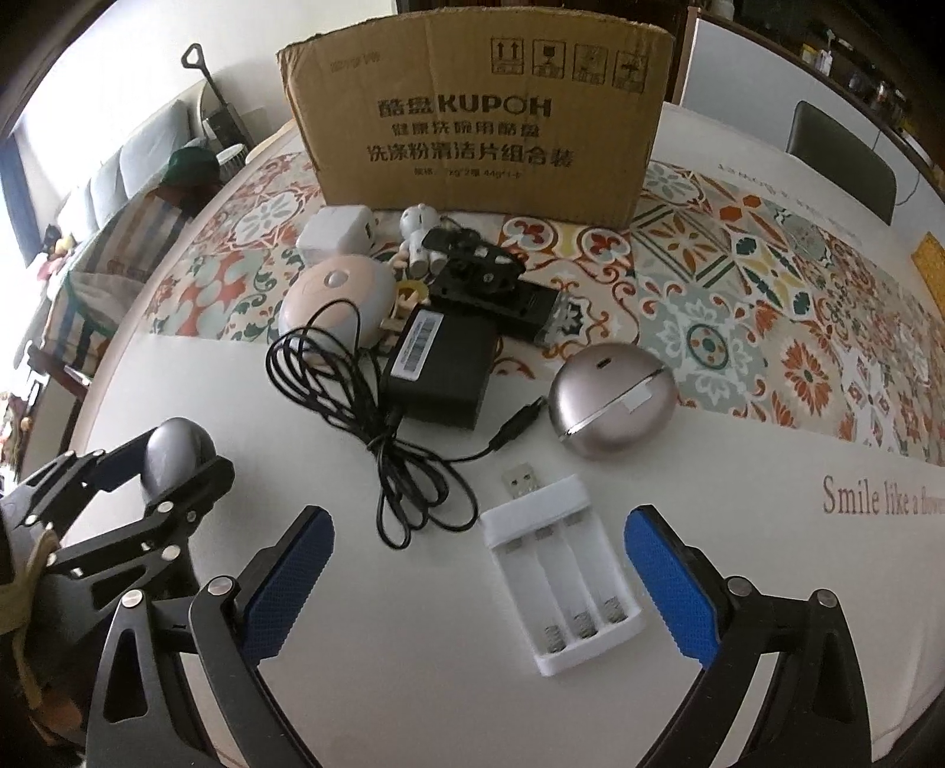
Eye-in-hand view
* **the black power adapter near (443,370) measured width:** 43mm
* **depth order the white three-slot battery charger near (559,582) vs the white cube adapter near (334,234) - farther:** the white cube adapter
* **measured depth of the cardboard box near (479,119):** 161mm
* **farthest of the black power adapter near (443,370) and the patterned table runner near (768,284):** the patterned table runner
